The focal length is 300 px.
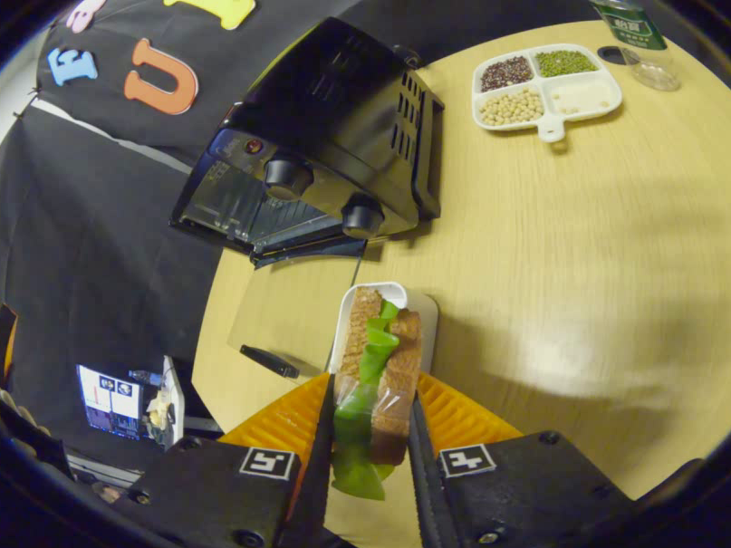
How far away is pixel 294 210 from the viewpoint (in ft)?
1.341

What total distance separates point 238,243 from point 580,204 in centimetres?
46.1

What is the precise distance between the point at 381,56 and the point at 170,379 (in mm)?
1343

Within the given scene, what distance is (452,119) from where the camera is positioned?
291mm

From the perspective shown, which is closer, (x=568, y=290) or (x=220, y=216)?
(x=568, y=290)

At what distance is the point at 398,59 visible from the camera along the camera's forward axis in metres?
0.242

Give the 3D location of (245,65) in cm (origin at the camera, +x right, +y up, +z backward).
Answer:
(-25.9, 49.7, -42.2)

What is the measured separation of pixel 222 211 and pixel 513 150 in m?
0.417

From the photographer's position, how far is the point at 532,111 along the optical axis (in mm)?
197

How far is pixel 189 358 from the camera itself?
3.678 ft

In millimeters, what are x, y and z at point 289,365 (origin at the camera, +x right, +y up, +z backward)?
(-82, -113, -293)

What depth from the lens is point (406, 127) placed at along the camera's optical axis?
237mm

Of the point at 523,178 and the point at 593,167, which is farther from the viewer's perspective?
the point at 523,178

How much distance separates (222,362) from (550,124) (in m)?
0.736

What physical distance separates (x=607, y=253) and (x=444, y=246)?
0.143 meters

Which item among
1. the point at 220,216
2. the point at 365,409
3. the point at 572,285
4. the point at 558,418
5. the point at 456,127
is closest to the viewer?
the point at 365,409

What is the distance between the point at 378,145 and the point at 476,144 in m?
0.122

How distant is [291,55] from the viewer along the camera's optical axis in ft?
0.515

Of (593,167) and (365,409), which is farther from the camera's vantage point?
(593,167)

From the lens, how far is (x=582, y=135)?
0.166 metres

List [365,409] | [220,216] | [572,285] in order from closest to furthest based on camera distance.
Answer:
1. [365,409]
2. [572,285]
3. [220,216]

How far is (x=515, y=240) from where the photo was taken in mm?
201

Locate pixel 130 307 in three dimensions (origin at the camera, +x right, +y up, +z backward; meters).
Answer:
(-1.044, -0.189, -0.974)
